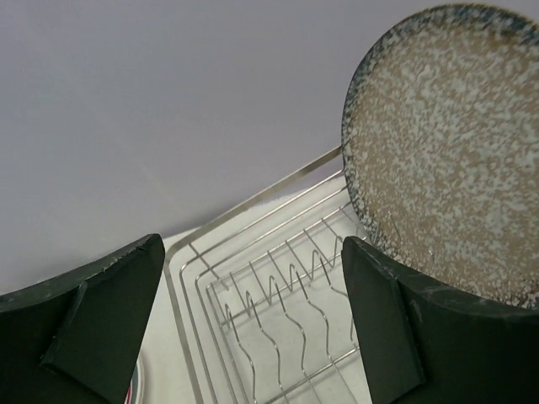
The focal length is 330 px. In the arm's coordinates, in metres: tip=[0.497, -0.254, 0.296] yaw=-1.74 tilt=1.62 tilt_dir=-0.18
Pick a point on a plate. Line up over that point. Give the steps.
Plate: at (446, 151)
Where the gripper would land: (337, 392)
Gap right in the picture ~ 0.141 m
Gap up in the picture ~ 0.145 m
Picture right, in the arm's axes = (cos(yaw), sin(yaw)) = (cos(-1.74), sin(-1.74)) = (-0.168, -0.986)
Picture up, in the arm's axes = (-sin(yaw), cos(yaw)) = (0.986, -0.168)
Move = gap right * picture right + gap up * picture up = 0.141 * (-0.168, -0.986) + 0.145 * (0.986, -0.168) = (0.119, -0.163) m
Target = tip + move = (0.497, -0.254) + (0.119, -0.163) = (0.616, -0.417) m
Length of the move = sqrt(0.119**2 + (-0.163)**2) = 0.202 m
Lined up already (within 0.02 m)? 0.202 >= 0.02, so no
